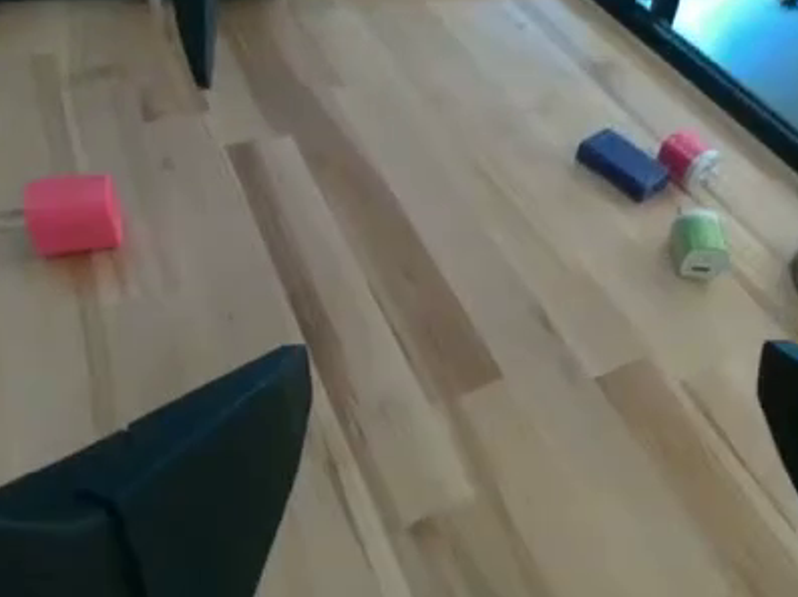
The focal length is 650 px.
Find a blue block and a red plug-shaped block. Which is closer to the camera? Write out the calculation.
Blue block: pixel (610, 155), depth ≈ 47.0 cm
Red plug-shaped block: pixel (69, 202), depth ≈ 33.3 cm
Compare the depths: 33.3 < 47.0
Closer: red plug-shaped block
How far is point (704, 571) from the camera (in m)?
0.29
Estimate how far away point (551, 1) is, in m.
0.67
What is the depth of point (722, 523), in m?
0.31
